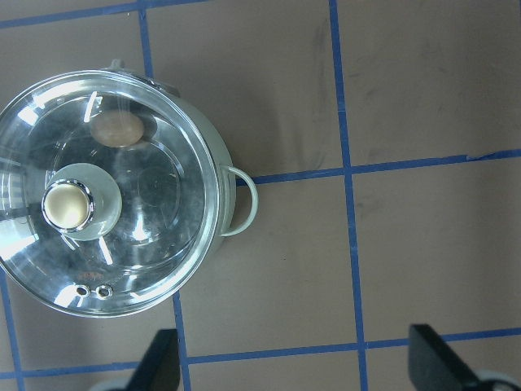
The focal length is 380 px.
Which direction of camera yaw, right or left, would take the round beige knob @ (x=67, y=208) farther from the middle of the image?
A) right
B) left
=> A
Reading the image line by line, starting at the top like a page of text, which of the tan egg @ (x=116, y=128) or the round beige knob comes later?
A) the tan egg
B) the round beige knob
=> B
After a quarter turn clockwise of the image, which of the tan egg @ (x=116, y=128) or the round beige knob lies closer to the left edge?
A) the round beige knob
B) the tan egg
=> A
